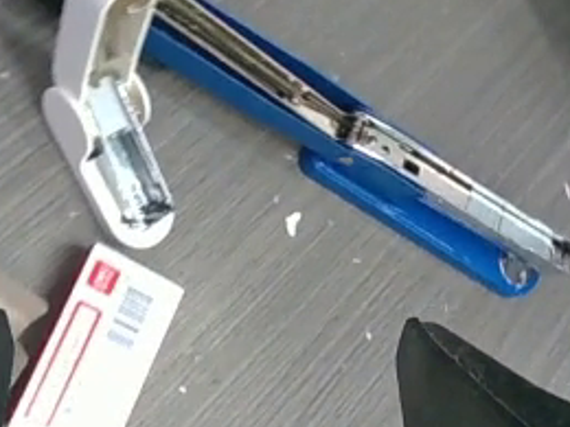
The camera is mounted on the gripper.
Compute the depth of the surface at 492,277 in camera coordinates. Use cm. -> The camera is 41.7 cm from the surface at 492,277.
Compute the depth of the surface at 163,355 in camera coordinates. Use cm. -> The camera is 31.7 cm from the surface at 163,355.
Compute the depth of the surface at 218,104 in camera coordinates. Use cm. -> The camera is 33.8 cm from the surface at 218,104.
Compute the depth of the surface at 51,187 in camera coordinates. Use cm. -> The camera is 29.5 cm from the surface at 51,187.
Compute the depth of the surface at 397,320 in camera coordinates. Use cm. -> The camera is 39.0 cm from the surface at 397,320.
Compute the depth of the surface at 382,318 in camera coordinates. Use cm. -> The camera is 38.4 cm from the surface at 382,318.
